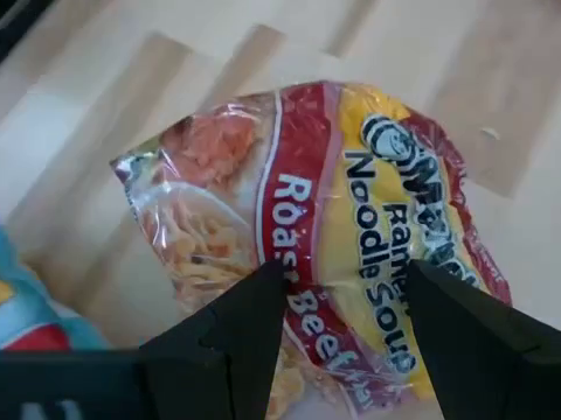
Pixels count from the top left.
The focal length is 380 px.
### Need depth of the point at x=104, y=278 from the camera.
~15.7 cm.

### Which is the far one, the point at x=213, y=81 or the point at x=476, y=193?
The point at x=213, y=81.

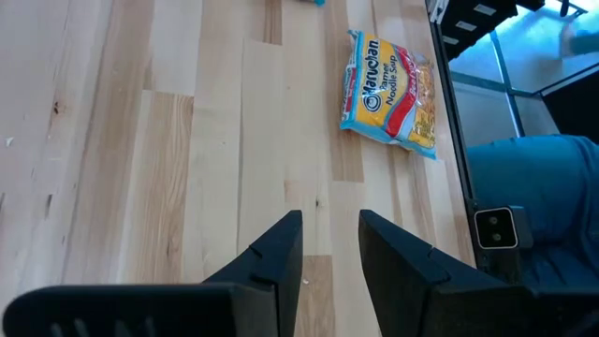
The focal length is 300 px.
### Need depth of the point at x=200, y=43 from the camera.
~30.4 cm.

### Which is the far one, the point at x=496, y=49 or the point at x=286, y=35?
The point at x=496, y=49.

